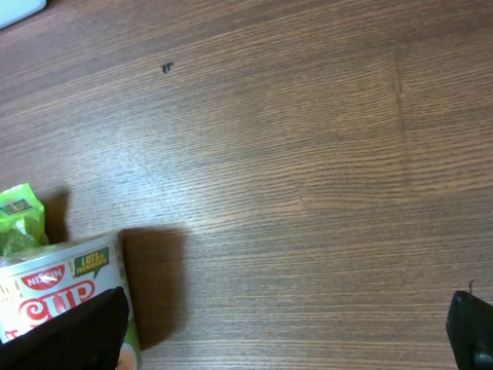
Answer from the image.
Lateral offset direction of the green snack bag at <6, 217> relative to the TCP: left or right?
left
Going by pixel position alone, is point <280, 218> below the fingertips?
no
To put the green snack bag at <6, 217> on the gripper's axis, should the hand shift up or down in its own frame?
down
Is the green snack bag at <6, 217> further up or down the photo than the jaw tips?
up
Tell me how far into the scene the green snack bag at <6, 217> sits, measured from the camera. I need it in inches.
11.1
